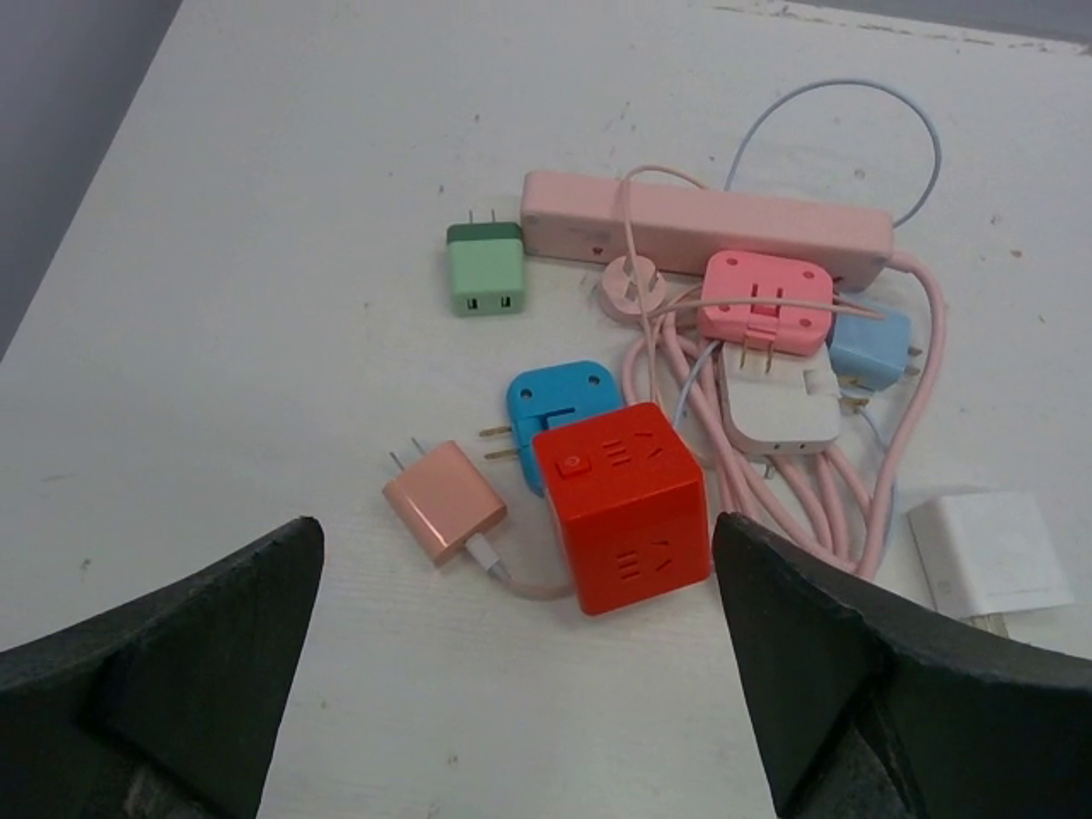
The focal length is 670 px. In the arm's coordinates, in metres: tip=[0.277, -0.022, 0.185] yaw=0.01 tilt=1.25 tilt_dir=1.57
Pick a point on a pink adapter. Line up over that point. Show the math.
Pink adapter: at (782, 328)
Spot straight below the gripper: (518, 618)
Error right in the image ≈ 0.126 m
Error up in the image ≈ 0.133 m
Image right, in the arm's axes = (cos(yaw), sin(yaw)) = (cos(0.01), sin(0.01)) = (1.000, 0.010)
Image up, in the arm's axes = (-sin(yaw), cos(yaw)) = (-0.010, 1.000)
Move = error right · image right + error up · image up = 0.126 · (1.000, 0.010) + 0.133 · (-0.010, 1.000) = (0.125, 0.134) m
New position = tip + move = (0.277, -0.022) + (0.125, 0.134) = (0.402, 0.112) m
Length of the move = √(0.125² + 0.134²) = 0.183 m
Already lined up (within 0.02 m)? 0.183 ≥ 0.02, so no
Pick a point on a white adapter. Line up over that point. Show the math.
White adapter: at (983, 541)
Spot straight below the gripper: (518, 618)
Error right in the image ≈ 0.215 m
Error up in the image ≈ 0.033 m
Image right, in the arm's axes = (cos(yaw), sin(yaw)) = (cos(0.01), sin(0.01)) = (1.000, 0.010)
Image up, in the arm's axes = (-sin(yaw), cos(yaw)) = (-0.010, 1.000)
Move = error right · image right + error up · image up = 0.215 · (1.000, 0.010) + 0.033 · (-0.010, 1.000) = (0.215, 0.035) m
New position = tip + move = (0.277, -0.022) + (0.215, 0.035) = (0.492, 0.013) m
Length of the move = √(0.215² + 0.035²) = 0.218 m
Already lined up (within 0.02 m)? 0.218 ≥ 0.02, so no
